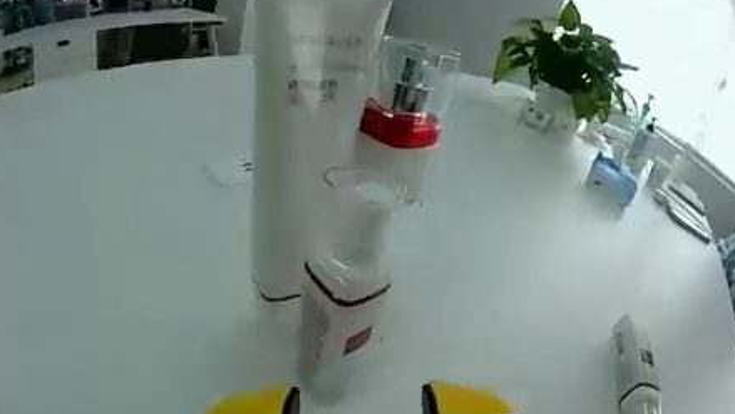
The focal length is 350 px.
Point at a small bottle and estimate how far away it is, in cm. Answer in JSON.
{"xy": [345, 274], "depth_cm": 12.8}
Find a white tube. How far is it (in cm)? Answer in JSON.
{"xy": [318, 39], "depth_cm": 12.0}
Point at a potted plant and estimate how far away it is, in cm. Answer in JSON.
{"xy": [571, 64], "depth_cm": 69.4}
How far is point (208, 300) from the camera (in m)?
0.210
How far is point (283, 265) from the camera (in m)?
0.170
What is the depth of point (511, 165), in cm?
53.4
